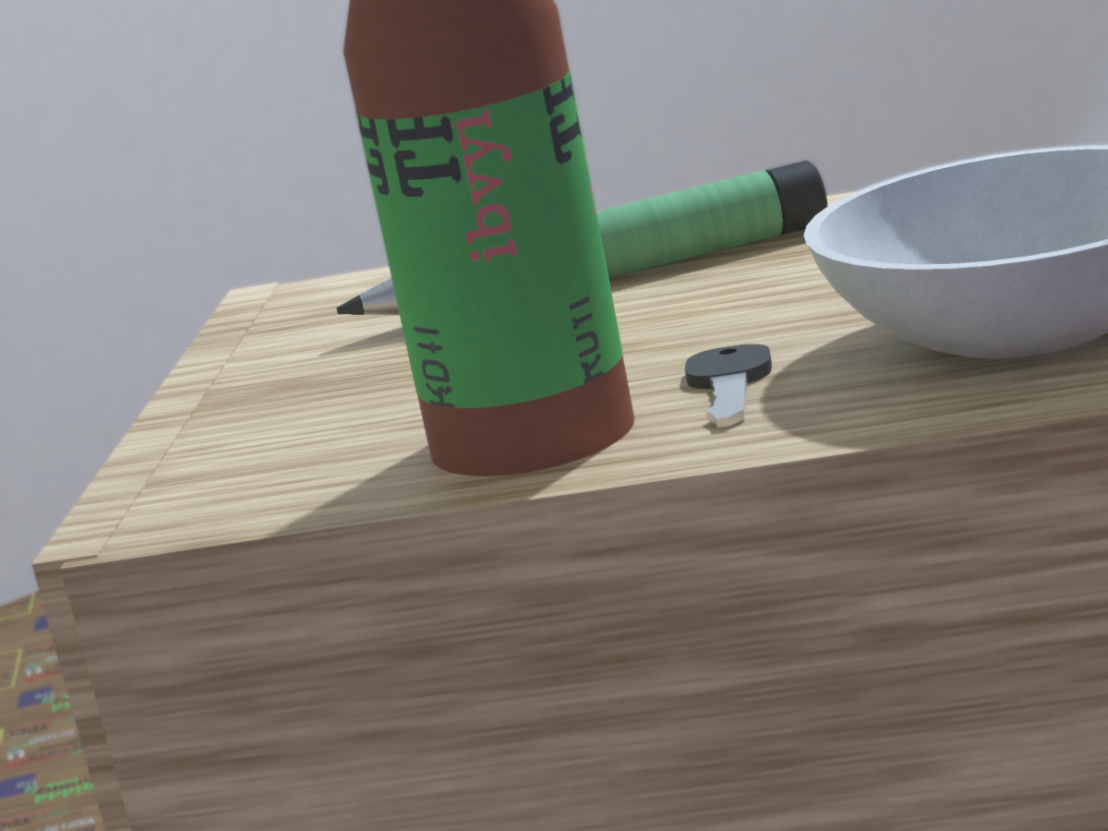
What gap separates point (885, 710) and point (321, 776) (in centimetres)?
11.6

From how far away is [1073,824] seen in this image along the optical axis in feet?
1.617

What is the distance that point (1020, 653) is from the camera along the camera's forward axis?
18.94 inches

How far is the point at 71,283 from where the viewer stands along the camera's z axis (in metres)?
3.942

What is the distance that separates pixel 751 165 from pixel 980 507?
4.324 metres

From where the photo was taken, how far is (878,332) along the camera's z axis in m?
0.537

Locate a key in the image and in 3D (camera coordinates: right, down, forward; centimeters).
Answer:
(728, 378), at (3.7, -0.8, 51.9)

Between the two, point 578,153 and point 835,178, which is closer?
point 578,153

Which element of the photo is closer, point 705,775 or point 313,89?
point 705,775

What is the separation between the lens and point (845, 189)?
4.912 m

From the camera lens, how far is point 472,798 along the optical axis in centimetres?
50.2

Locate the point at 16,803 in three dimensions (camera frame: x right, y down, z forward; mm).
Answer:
(-714, 516, 3235)

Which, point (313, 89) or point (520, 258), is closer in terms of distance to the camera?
point (520, 258)

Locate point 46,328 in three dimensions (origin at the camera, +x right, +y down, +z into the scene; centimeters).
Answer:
(-81.8, -14.1, 392.8)

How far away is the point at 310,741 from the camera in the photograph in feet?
1.642

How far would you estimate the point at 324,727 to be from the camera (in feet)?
1.638

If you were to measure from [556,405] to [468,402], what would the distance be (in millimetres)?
18

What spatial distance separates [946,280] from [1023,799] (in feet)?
0.349
